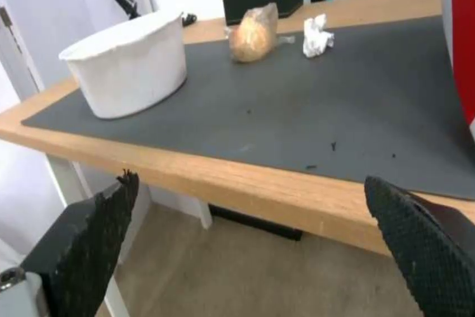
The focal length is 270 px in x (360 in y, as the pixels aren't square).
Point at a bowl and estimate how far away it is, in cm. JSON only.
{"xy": [128, 65], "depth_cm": 42.5}
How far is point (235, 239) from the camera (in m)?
1.361
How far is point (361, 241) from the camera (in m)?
0.219
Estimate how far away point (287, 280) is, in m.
1.156
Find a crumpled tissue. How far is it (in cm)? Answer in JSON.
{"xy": [316, 37], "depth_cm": 45.7}
